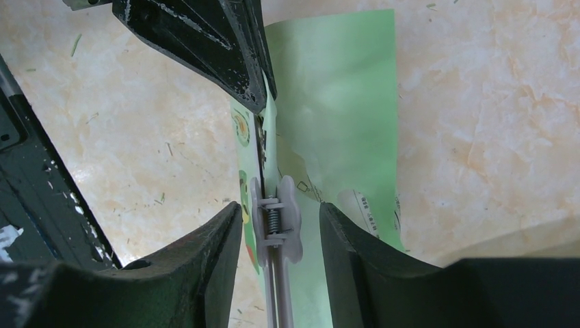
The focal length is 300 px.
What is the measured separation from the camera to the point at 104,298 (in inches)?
1.62

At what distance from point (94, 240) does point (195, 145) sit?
186 mm

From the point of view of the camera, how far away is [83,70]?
0.324 meters

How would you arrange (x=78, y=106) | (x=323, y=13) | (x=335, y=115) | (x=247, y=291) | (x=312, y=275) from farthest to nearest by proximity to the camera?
(x=247, y=291), (x=78, y=106), (x=323, y=13), (x=312, y=275), (x=335, y=115)

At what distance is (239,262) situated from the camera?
1.250ft

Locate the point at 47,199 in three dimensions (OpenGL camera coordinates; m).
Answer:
(-0.298, -0.041, -0.358)

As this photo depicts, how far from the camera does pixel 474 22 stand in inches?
12.13

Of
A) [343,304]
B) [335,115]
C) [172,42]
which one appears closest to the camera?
[343,304]

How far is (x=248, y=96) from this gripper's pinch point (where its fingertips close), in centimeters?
6.1

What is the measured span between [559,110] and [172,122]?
43.8cm

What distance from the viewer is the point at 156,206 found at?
0.362 metres

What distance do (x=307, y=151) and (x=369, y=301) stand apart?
136 millimetres

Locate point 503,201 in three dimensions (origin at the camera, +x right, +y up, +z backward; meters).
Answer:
(0.259, -0.044, -0.357)

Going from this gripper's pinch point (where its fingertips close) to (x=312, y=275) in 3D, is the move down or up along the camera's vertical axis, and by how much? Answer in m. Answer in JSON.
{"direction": "down", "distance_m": 0.059}

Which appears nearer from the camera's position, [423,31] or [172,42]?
[172,42]

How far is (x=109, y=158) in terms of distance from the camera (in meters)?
0.348

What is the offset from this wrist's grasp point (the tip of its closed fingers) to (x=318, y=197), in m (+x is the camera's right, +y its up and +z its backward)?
(0.023, 0.000, -0.050)

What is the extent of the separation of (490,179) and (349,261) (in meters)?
0.349

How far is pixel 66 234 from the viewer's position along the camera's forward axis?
369mm

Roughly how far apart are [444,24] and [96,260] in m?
0.500

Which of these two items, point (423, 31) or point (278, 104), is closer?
point (278, 104)

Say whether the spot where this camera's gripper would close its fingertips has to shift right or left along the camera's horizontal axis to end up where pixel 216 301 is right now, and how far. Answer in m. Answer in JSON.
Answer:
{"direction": "left", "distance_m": 0.020}

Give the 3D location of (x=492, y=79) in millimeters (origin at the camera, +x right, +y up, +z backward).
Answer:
(222, 95, -322)

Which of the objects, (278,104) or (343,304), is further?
(278,104)

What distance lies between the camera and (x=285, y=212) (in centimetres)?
15.6

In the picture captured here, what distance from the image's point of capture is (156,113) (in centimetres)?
33.5

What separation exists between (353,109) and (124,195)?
310 millimetres
